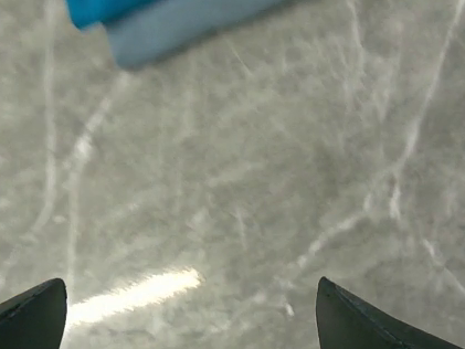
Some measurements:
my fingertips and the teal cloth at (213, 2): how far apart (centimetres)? 21.0 centimeters
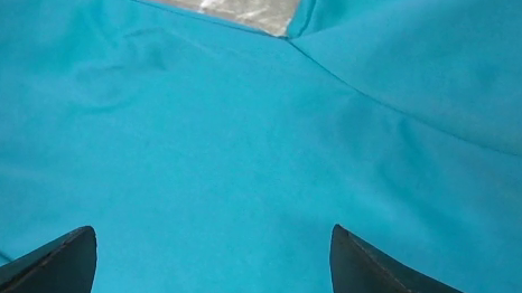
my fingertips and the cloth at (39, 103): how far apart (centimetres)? 21.6 centimeters
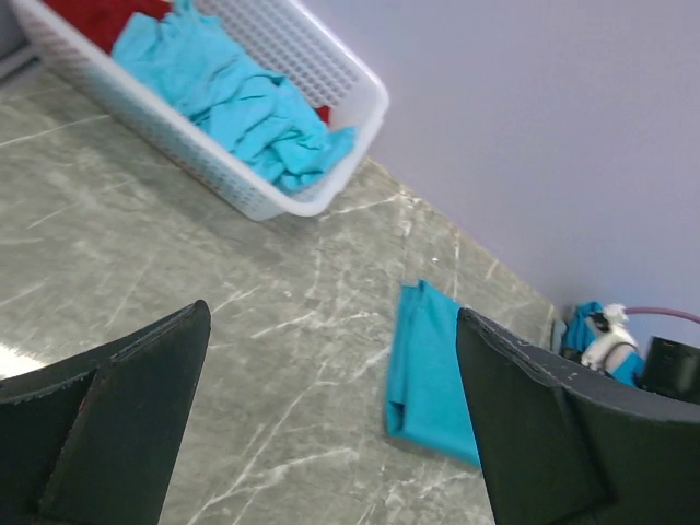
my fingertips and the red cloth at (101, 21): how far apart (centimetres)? 41.4 centimeters
